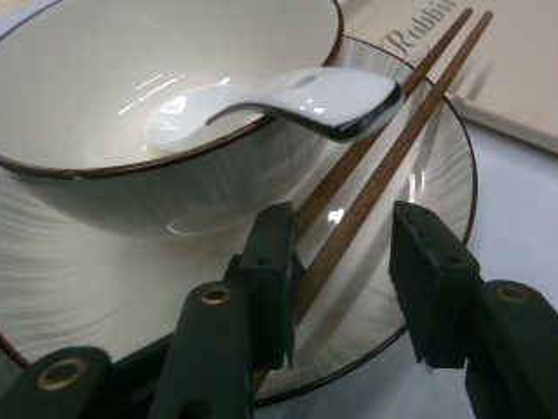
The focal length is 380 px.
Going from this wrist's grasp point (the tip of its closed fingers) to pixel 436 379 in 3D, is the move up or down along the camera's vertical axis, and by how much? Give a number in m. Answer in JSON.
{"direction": "down", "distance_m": 0.048}

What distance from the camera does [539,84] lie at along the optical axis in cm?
19.4

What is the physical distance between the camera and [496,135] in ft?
0.584

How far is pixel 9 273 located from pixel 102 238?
0.033 metres

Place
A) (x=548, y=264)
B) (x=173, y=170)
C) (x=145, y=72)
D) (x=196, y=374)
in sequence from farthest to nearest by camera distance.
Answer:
(x=145, y=72)
(x=548, y=264)
(x=173, y=170)
(x=196, y=374)

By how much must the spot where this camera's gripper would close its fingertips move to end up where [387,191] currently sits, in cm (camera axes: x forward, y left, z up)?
(4.3, -2.8, 1.5)

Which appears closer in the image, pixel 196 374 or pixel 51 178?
pixel 196 374

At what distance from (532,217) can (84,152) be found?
0.589ft

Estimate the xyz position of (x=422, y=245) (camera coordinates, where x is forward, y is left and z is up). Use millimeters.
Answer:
(76, -30, -7)

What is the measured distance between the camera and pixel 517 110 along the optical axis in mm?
184

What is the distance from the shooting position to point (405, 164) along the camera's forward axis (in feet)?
0.516

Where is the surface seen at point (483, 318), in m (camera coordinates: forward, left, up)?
(0.063, -0.036, -0.019)

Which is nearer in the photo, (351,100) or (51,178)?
(351,100)

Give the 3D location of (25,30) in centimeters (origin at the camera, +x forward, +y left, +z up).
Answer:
(13.8, 8.8, 6.2)

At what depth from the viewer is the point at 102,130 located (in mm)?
154

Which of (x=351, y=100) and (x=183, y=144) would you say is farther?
(x=183, y=144)

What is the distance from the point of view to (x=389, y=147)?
0.162 metres

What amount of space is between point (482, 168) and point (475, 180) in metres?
0.051

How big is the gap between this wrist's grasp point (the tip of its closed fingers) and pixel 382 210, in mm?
46

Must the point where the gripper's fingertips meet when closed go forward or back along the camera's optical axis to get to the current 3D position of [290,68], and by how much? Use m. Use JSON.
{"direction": "forward", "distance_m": 0.037}

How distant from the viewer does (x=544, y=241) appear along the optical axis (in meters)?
0.142

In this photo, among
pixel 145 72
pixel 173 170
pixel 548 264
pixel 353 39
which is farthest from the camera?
pixel 353 39

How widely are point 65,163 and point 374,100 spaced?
4.55 inches

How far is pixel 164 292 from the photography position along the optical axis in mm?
143

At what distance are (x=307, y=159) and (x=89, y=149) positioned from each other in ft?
0.286

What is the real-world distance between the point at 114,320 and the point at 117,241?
35mm

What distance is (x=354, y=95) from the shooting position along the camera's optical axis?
68 millimetres
